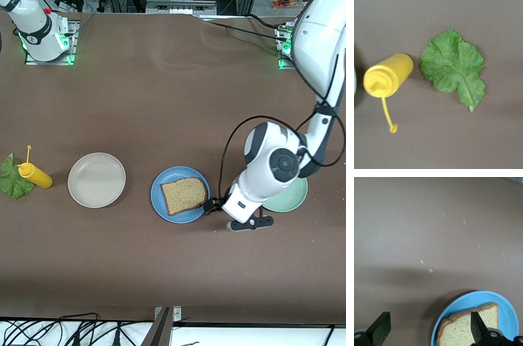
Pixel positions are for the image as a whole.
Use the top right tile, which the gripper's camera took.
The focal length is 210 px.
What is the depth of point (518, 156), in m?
0.508
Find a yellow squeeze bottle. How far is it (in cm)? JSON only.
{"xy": [387, 76], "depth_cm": 28.3}
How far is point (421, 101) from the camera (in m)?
0.455
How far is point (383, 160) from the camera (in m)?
0.516
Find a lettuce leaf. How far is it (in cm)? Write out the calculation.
Location: (454, 68)
Endpoints: (427, 44), (485, 91)
Apparent span = sqrt((485 - 427)**2 + (91 - 44)**2) = 75 px
True span ~ 14.6 cm
Depth = focal length * true span / apparent span = 210 * 14.6 / 75 = 40.9 cm
